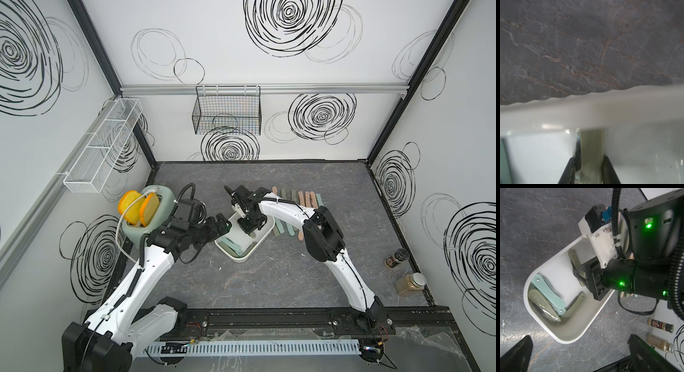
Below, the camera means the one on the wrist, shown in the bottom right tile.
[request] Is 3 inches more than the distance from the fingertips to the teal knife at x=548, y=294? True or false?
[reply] false
